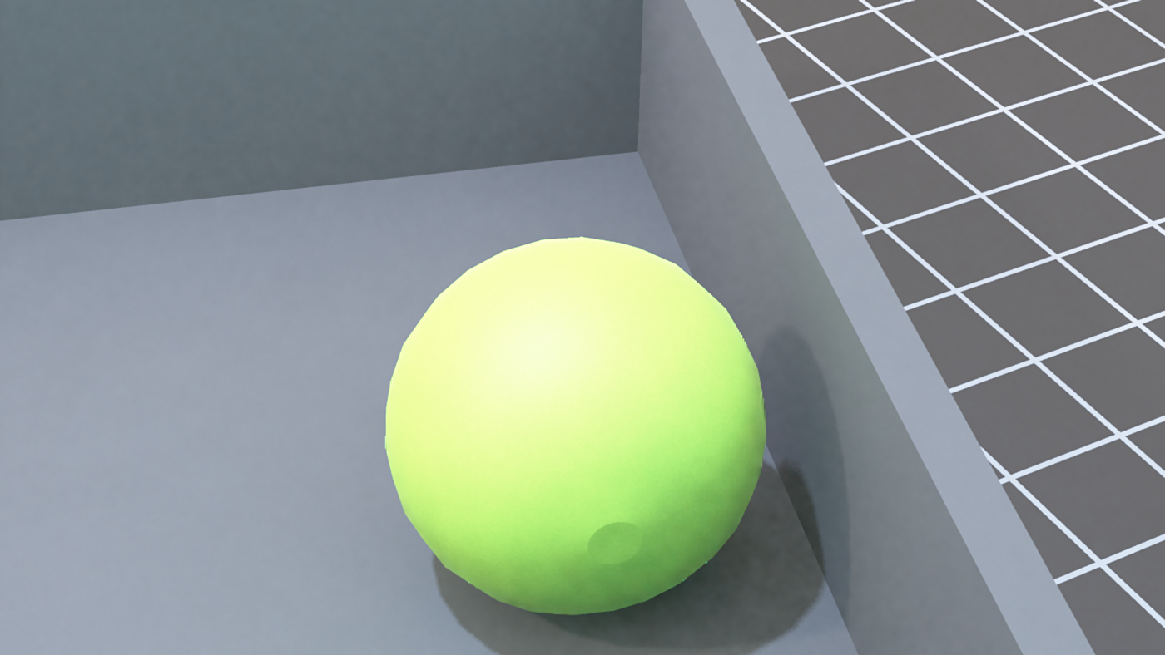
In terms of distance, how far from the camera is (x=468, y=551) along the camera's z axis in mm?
470

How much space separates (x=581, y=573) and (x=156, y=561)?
10.8 cm

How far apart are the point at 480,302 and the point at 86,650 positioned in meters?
0.117

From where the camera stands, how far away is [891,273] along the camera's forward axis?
0.614m

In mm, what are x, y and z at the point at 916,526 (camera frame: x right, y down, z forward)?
(65, 39, 446)

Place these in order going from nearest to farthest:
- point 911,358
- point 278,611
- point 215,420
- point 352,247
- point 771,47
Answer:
point 911,358
point 278,611
point 215,420
point 352,247
point 771,47

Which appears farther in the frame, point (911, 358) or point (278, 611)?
point (278, 611)

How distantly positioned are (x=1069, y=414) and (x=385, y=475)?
17.1 cm

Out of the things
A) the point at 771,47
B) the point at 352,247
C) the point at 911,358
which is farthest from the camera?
the point at 771,47

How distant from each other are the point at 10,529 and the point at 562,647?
0.132 metres

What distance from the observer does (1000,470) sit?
55.0 centimetres

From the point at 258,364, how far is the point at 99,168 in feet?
0.280

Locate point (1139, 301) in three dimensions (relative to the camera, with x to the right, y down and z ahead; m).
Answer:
(0.148, -0.007, 0.606)

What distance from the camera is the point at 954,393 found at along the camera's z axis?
57.3cm

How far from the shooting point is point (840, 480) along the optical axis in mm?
493

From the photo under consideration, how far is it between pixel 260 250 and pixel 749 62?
0.147 meters

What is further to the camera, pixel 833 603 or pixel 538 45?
pixel 538 45

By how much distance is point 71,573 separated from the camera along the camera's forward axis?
1.682 feet

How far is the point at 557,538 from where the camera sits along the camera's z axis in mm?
461

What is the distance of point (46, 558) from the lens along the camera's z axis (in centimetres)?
51.6

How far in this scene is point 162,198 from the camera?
0.629 metres

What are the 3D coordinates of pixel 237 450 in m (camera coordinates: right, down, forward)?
(-0.083, 0.030, 0.547)
